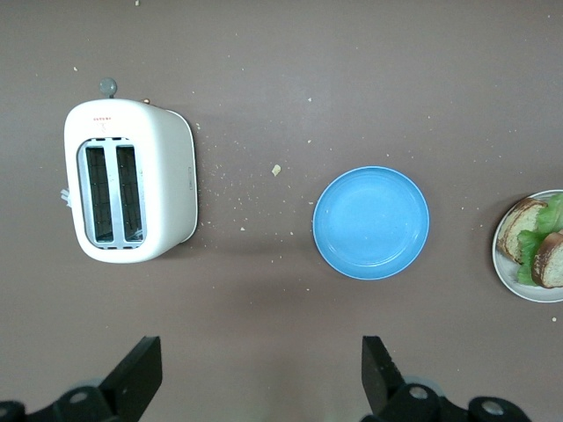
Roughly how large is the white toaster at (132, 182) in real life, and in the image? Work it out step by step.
True span ≈ 21.3 cm
Opposite edges: (124, 100), (140, 261)
Apparent span = √((140 - 124)² + (261 - 100)²) = 162 px
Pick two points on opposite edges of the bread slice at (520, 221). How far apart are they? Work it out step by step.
True span ≈ 9.8 cm
Opposite edges: (506, 254), (531, 199)
Apparent span = √((531 - 506)² + (254 - 199)²) = 60 px
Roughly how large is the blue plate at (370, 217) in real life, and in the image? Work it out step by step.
True span ≈ 19.7 cm
Opposite edges: (313, 222), (428, 222)
Apparent span = 428 - 313 = 115 px
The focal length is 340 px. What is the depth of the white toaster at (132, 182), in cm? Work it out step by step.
Depth = focal length × true span / apparent span = 340 × 21.3 / 162 = 44.7 cm
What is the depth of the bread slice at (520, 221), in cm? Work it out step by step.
Depth = focal length × true span / apparent span = 340 × 9.8 / 60 = 55.5 cm
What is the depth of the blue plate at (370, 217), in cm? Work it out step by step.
Depth = focal length × true span / apparent span = 340 × 19.7 / 115 = 58.2 cm
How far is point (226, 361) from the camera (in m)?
0.662
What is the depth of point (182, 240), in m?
0.589
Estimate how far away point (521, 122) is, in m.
0.566
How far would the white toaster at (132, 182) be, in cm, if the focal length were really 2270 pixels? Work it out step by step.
Depth = focal length × true span / apparent span = 2270 × 21.3 / 162 = 298.5 cm
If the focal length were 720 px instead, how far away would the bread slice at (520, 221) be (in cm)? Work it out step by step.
Depth = focal length × true span / apparent span = 720 × 9.8 / 60 = 117.6 cm
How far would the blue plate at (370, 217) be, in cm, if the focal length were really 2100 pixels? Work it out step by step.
Depth = focal length × true span / apparent span = 2100 × 19.7 / 115 = 359.7 cm
